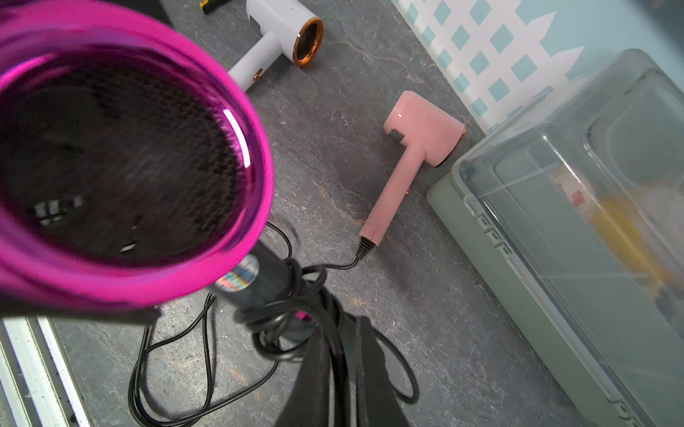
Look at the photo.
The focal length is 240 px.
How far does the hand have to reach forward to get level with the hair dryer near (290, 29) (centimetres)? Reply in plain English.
Close to 37.7 cm.

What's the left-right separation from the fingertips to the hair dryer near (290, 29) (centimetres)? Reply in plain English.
Looks like 7.4 cm left.

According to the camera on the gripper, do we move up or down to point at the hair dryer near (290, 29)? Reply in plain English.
Up, as the camera sees it.

